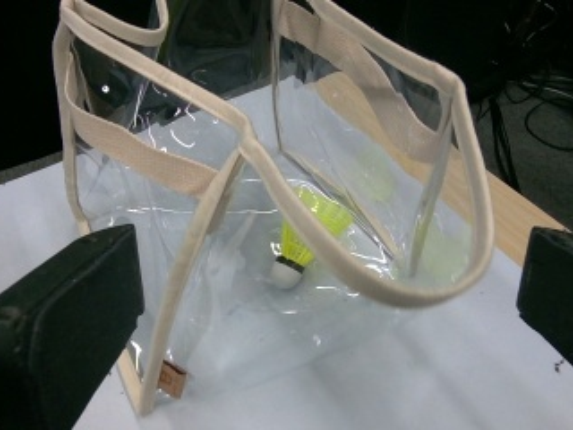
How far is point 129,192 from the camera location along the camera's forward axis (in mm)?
388

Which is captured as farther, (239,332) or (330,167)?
(330,167)

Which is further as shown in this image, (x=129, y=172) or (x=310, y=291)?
(x=129, y=172)

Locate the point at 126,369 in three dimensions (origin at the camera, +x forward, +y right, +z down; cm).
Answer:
(28.9, -11.8, 11.4)

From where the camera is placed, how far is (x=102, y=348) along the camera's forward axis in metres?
0.07

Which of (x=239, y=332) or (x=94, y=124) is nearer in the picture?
(x=94, y=124)

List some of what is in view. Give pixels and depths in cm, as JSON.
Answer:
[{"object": "beige handle", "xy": [348, 278], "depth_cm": 12.4}, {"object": "yellow shuttlecock", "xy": [303, 239], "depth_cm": 13.6}]

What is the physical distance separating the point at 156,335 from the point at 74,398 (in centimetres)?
18.0

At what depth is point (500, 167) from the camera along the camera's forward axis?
1.29m

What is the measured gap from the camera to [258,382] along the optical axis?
0.947ft

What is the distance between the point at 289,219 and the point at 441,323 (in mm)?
227

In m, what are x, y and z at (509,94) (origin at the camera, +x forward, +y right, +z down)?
(1.539, 0.901, -0.489)

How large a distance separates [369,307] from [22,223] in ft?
1.12

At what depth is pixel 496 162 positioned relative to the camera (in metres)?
1.31

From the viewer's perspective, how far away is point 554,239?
79 millimetres

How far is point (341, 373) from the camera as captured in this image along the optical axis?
0.29 m

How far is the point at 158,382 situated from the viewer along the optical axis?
0.856ft

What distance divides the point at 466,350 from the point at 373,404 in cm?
8.6
